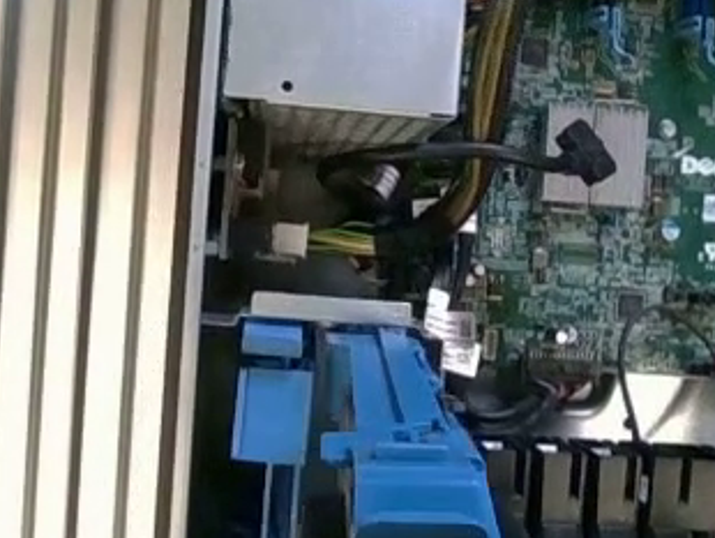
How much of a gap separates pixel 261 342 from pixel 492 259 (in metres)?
0.18

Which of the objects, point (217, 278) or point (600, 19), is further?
point (600, 19)

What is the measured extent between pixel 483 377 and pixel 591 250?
73mm

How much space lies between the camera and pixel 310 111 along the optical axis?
247 millimetres

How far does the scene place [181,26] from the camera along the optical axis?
0.40 meters

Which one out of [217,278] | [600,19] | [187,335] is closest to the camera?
[187,335]

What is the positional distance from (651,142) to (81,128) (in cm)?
25.1

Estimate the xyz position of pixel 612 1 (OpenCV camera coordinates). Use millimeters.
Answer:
(108, -114, 388)

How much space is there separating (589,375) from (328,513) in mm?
281

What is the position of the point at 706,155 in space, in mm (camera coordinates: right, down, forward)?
(155, -50, 404)

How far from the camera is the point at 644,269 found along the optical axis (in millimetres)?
404

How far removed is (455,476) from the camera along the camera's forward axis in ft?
0.42

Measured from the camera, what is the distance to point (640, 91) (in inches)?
15.73

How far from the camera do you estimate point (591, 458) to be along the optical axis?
1.083ft

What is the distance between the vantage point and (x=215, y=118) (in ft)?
0.83

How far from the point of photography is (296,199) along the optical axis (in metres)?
0.38

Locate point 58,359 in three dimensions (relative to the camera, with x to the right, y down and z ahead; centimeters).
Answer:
(-13.3, 4.0, 40.1)

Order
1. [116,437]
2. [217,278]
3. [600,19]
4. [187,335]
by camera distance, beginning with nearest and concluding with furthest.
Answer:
1. [187,335]
2. [217,278]
3. [600,19]
4. [116,437]

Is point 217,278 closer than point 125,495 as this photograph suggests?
Yes

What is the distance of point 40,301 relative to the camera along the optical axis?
1.310 feet

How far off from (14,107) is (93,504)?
0.591 ft

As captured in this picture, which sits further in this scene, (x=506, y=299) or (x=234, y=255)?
(x=506, y=299)

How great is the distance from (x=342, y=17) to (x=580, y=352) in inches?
8.54
